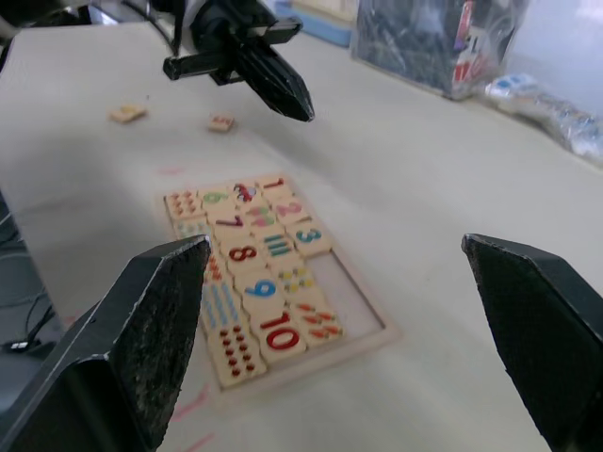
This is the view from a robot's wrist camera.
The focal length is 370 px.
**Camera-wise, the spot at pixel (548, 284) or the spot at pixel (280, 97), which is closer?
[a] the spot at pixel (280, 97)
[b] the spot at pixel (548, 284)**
[b] the spot at pixel (548, 284)

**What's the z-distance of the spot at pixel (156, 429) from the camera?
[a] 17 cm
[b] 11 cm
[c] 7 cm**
[c] 7 cm

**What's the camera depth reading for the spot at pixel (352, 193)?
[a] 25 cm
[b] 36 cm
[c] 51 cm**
[b] 36 cm

